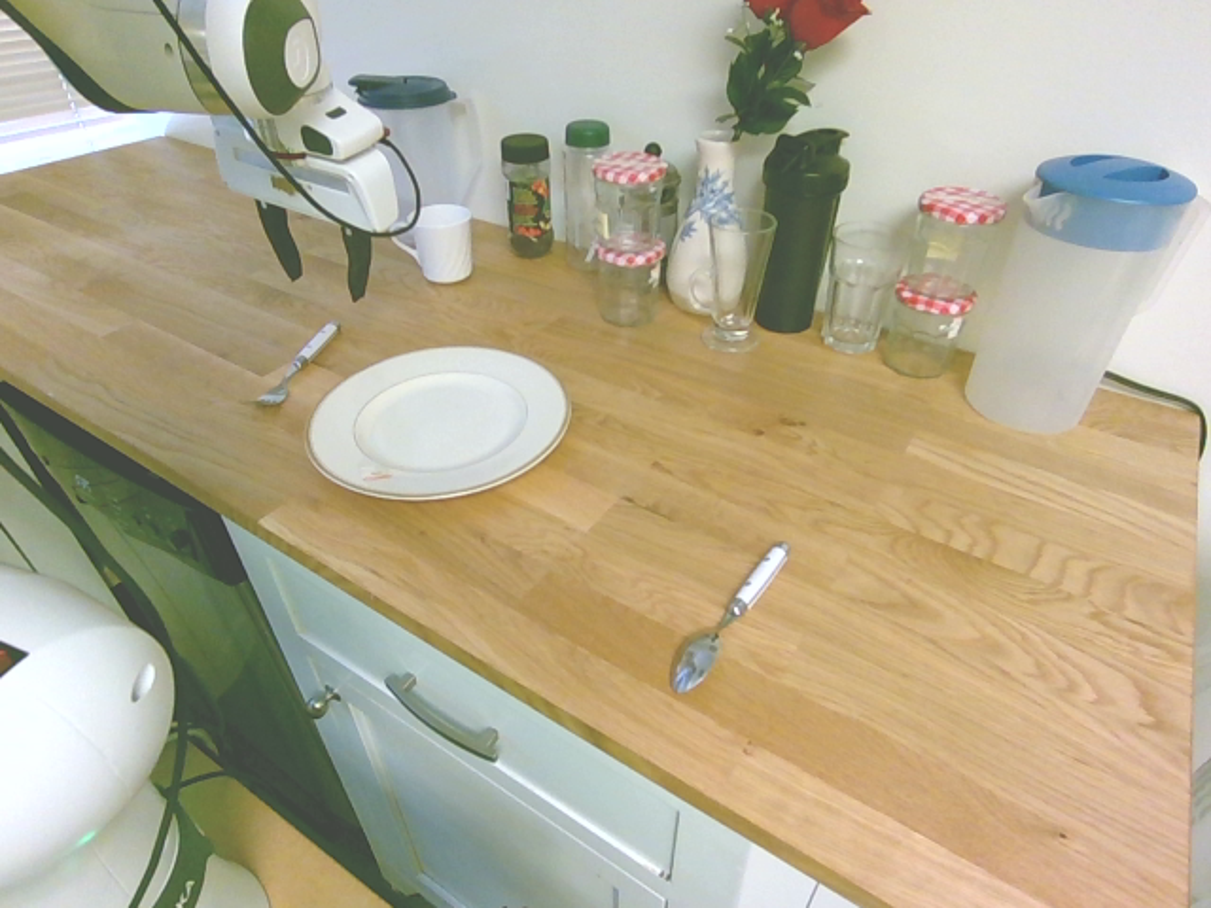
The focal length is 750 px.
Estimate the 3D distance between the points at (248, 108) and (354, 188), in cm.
12.9
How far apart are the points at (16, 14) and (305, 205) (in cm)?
27.3
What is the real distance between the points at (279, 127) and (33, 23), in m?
0.19
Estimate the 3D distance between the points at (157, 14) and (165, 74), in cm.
3.9
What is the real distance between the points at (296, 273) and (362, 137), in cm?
22.2
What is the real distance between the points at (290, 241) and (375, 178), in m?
0.17
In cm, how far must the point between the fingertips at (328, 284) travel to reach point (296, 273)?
4.0
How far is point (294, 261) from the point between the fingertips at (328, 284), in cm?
4.4
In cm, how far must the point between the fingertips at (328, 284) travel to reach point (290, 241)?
5.8
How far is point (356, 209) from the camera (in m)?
0.72
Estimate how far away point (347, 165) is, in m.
0.69
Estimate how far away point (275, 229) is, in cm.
80.4
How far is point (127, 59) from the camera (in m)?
0.55
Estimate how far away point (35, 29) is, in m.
0.51
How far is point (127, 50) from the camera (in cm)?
54.6
